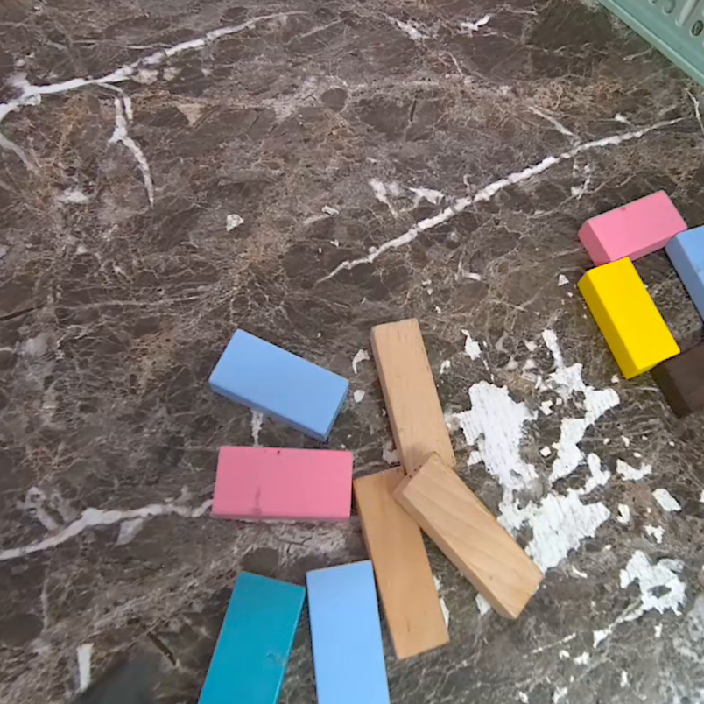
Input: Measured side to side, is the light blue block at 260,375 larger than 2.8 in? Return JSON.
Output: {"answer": false}
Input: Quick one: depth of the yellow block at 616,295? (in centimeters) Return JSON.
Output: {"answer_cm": 33.0}
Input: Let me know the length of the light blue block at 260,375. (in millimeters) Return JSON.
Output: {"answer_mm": 61}
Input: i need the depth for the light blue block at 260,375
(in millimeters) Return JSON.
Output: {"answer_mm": 282}
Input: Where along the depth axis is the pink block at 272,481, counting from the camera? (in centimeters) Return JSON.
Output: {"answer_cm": 26.6}
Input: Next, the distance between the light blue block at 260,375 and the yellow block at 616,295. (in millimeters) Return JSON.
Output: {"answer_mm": 196}
